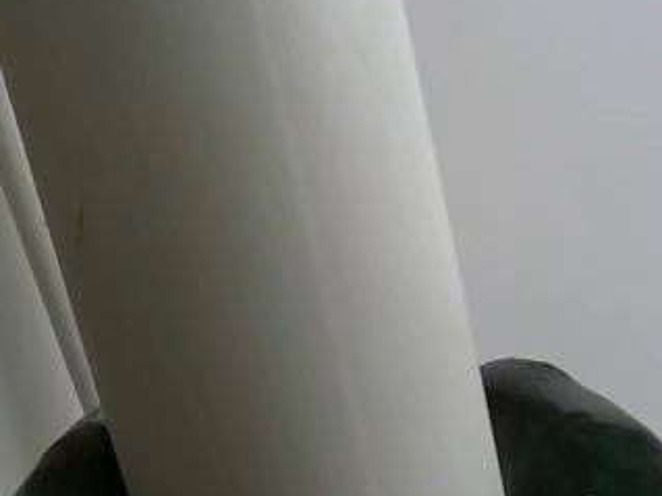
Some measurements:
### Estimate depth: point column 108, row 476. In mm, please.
70mm

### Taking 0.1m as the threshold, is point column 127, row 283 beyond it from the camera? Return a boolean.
false

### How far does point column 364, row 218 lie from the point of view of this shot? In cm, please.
6.2cm

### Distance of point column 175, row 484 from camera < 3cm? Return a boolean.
false

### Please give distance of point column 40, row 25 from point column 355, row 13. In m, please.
0.023m

